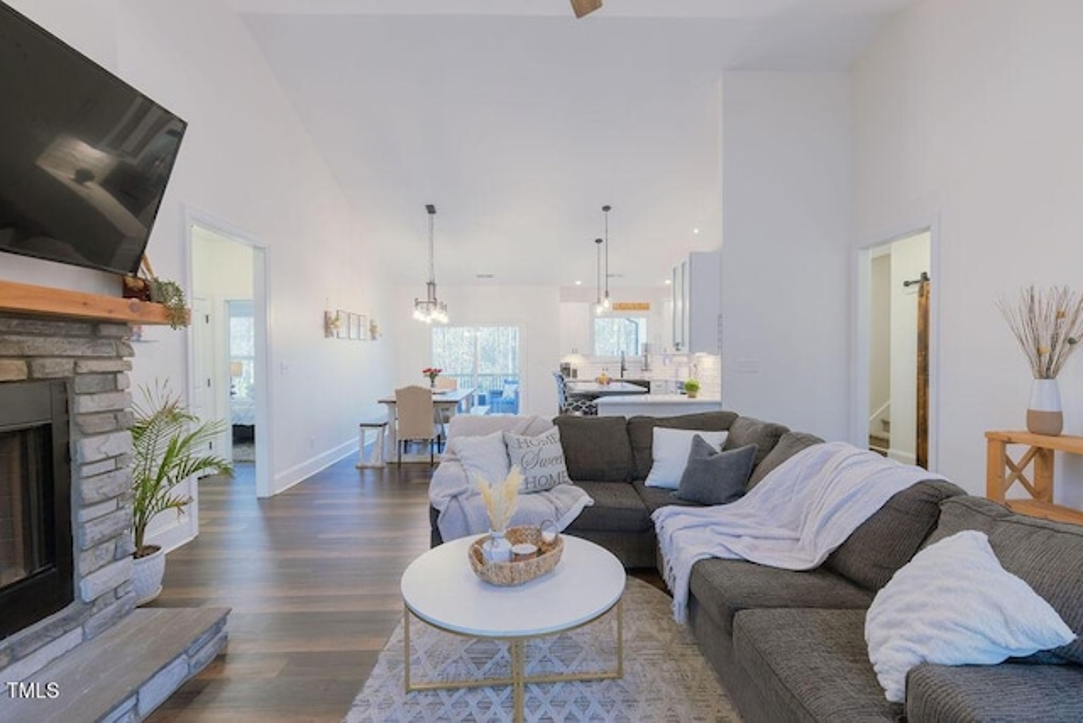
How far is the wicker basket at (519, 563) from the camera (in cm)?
178.8
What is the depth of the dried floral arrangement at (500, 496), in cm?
192.9
